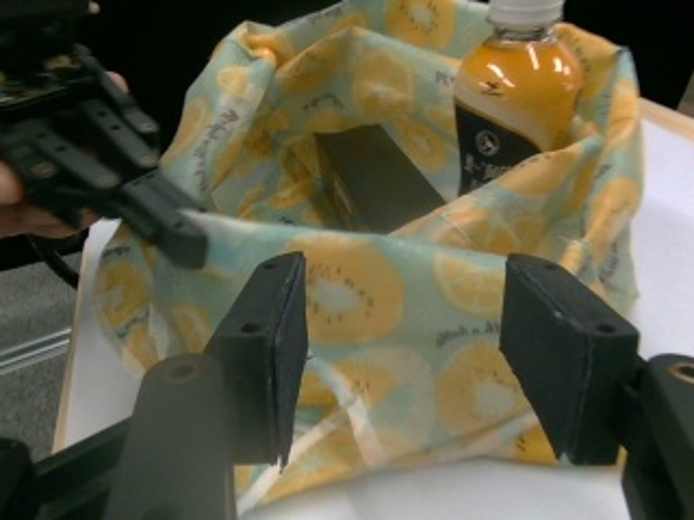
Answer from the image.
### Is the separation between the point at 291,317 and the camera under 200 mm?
yes

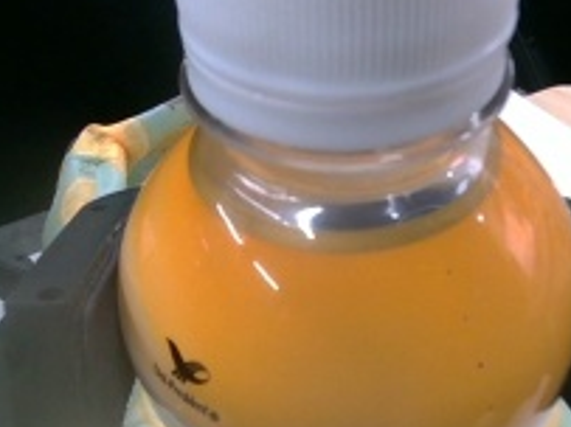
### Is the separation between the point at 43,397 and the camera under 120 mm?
yes

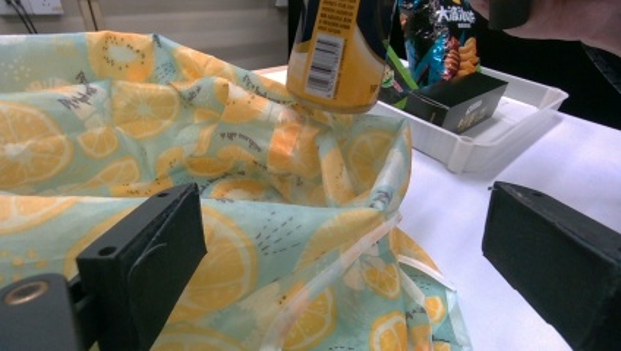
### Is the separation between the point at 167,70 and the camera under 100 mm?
no

